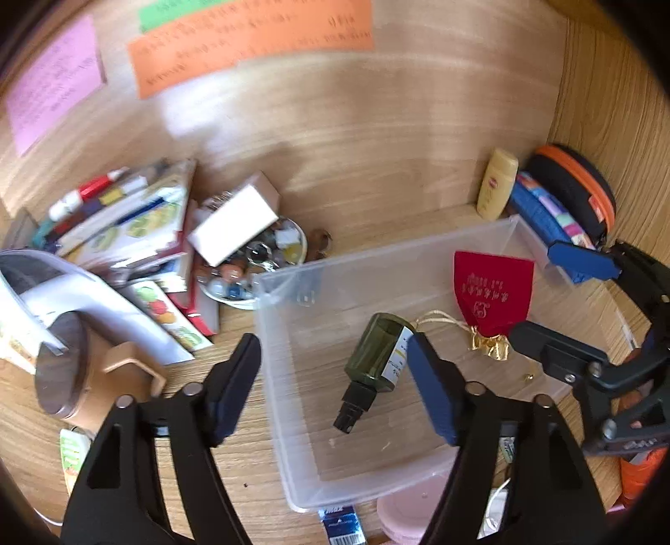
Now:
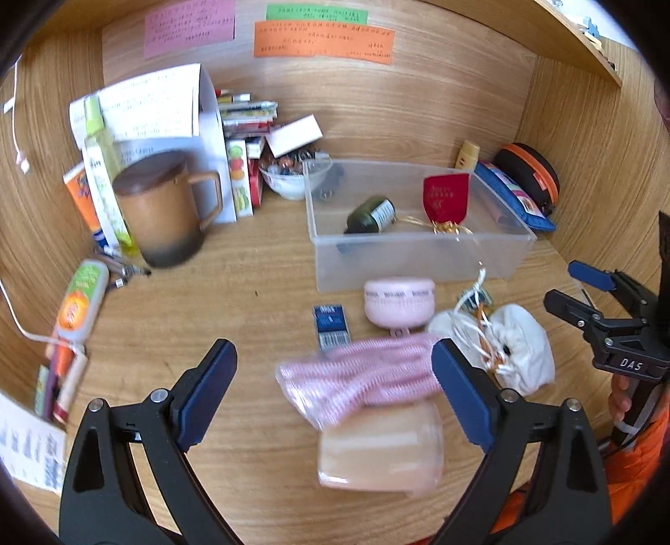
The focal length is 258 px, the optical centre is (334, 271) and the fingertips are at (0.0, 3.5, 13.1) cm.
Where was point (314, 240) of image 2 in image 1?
[293, 503]
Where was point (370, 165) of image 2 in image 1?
[364, 259]
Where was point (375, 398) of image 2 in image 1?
out of view
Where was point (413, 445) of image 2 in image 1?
out of view
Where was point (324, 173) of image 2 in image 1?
[291, 282]
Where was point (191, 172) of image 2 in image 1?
[103, 338]
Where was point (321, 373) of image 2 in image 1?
out of view
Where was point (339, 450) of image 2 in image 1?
out of view
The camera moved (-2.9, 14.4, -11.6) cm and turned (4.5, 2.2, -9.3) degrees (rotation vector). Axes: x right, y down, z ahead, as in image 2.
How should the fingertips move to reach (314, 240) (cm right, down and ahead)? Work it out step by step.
Same point in image 1: (293, 503)
Lens distortion: too large to triangulate
Estimated depth ≈ 19.1 cm
Right of the camera = (x - centre x) * depth / focal length = (314 - 334) * 19.1 / 258 = -1.5 cm
Down from the camera = (y - centre y) * depth / focal length = (240 - 271) * 19.1 / 258 = -2.3 cm
From the fingertips = (right, down, depth) - fingertips = (-1.5, -2.3, 19.1) - (0.0, 3.5, 13.1) = (-1.5, -5.8, 6.0) cm
Between the fingers? no
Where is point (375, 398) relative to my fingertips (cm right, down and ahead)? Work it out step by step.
Same point in image 1: out of view, so can't triangulate
Estimated depth ≈ 13.6 cm
Right of the camera ≈ 2.4 cm
Down from the camera ≈ 7.4 cm
From the fingertips = (right, down, depth) - fingertips = (2.4, 7.4, 13.6) - (0.0, 3.5, 13.1) = (2.4, 3.9, 0.5) cm
Between the fingers? no
